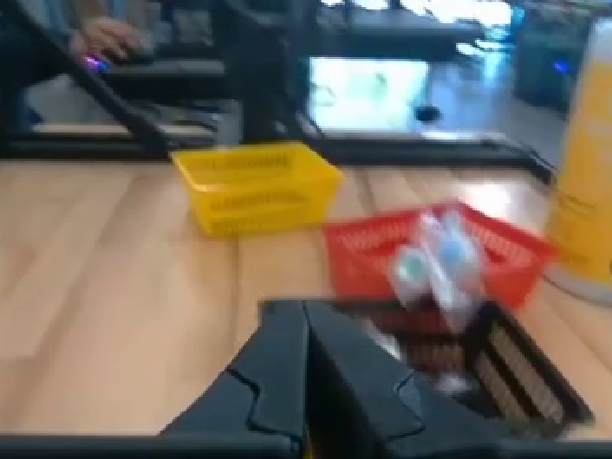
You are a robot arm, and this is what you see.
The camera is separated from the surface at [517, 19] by 465.5cm.
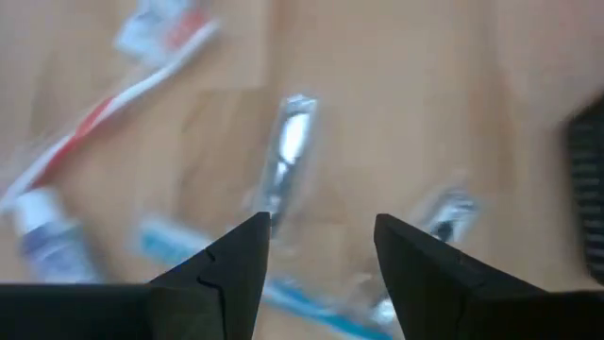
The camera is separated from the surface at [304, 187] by 17.0cm.
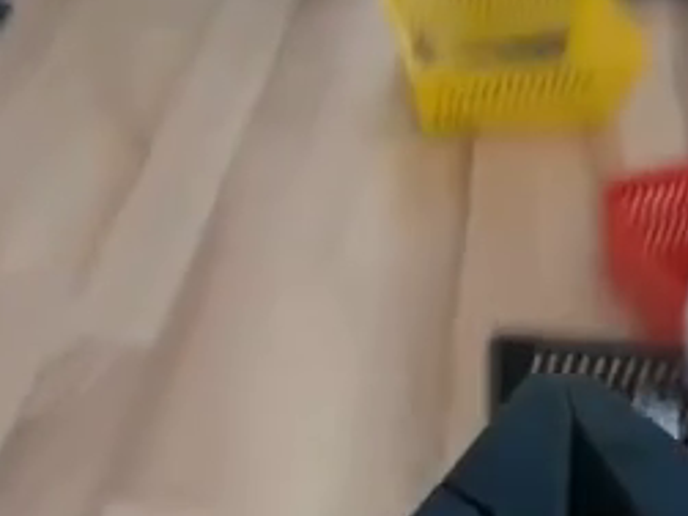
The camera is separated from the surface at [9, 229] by 48.9cm.
